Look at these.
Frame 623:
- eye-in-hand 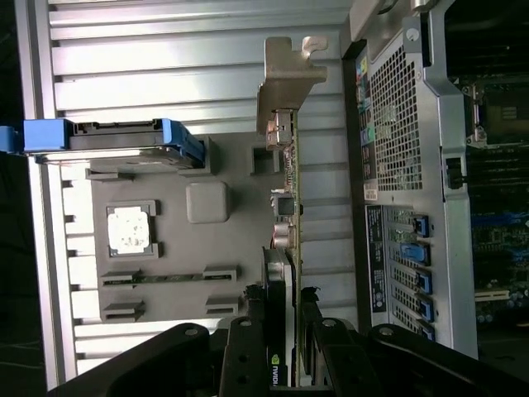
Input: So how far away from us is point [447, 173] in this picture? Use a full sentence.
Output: From the viewpoint of this photo, point [447, 173] is 20.6 cm away.
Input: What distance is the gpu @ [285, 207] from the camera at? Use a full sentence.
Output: The gpu @ [285, 207] is at a depth of 15.3 cm.
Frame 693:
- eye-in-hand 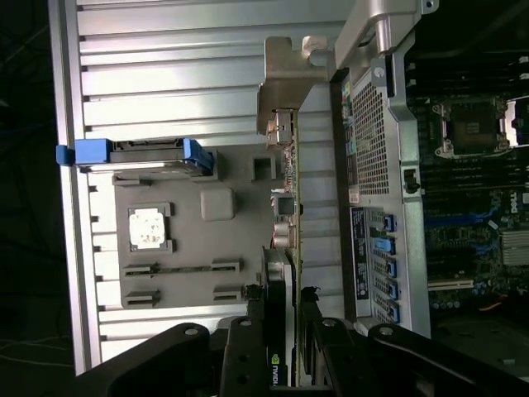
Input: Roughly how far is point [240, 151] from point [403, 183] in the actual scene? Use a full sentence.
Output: Point [403, 183] lies at a distance from point [240, 151] of about 22.2 cm.
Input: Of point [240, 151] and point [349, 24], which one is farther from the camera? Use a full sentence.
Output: Comparing point [240, 151] and point [349, 24], the more distant object is point [240, 151].
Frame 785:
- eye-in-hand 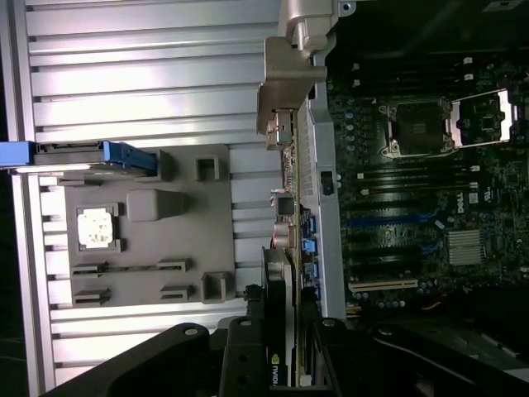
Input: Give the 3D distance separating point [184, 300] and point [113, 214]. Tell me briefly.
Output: Straight-line distance, point [184, 300] to point [113, 214]: 14.3 cm.
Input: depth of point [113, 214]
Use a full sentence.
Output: The z-distance from the camera to point [113, 214] is 41.5 cm.
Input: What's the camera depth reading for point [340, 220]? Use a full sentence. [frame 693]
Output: Seen from the camera, point [340, 220] lies at a depth of 41.7 cm.
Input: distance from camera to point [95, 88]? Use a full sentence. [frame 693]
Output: Seen from the camera, point [95, 88] lies at a depth of 42.9 cm.
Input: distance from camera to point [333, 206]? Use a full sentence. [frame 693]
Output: Point [333, 206] sits 43.1 cm from the camera.
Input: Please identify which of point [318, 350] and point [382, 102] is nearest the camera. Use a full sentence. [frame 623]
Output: Comparing how far point [318, 350] and point [382, 102] are from the camera, the nearer is point [318, 350].
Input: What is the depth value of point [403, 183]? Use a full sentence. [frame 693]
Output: The scene depth at point [403, 183] is 26.5 cm.
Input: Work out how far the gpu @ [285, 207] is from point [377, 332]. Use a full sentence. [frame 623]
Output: The vector from the gpu @ [285, 207] to point [377, 332] has a length of 6.9 cm.
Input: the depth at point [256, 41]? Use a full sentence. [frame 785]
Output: Along the camera's viewing axis, point [256, 41] is 43.0 cm out.
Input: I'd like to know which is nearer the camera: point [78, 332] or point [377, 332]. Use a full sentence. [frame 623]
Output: Out of point [78, 332] and point [377, 332], closest to the camera is point [377, 332].
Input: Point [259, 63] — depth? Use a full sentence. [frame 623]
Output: Seen from the camera, point [259, 63] lies at a depth of 36.8 cm.
